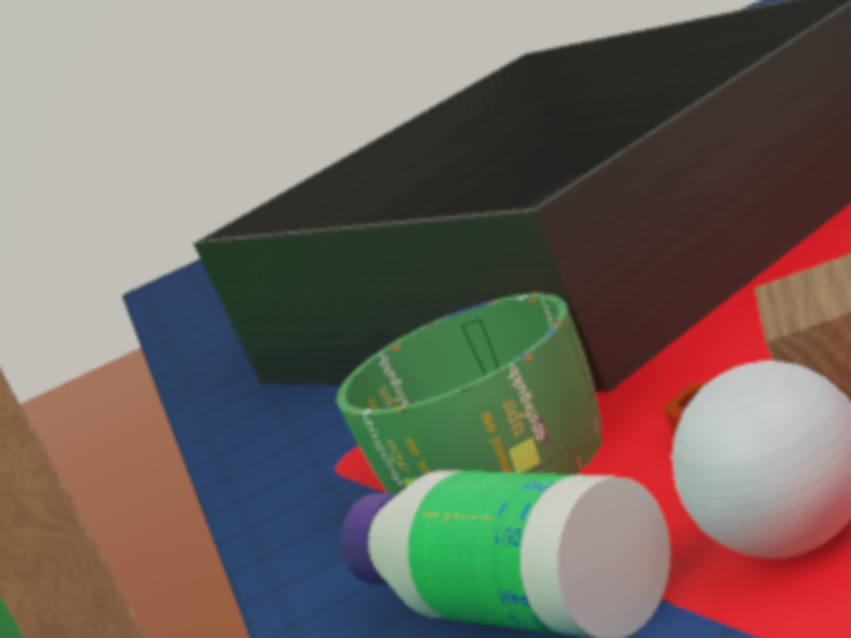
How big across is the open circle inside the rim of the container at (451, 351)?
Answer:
Roughly 8 centimetres
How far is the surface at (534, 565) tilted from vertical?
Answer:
Roughly 27°
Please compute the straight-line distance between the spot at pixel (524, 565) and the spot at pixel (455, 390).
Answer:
Roughly 12 centimetres
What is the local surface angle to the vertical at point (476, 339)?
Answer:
Roughly 2°
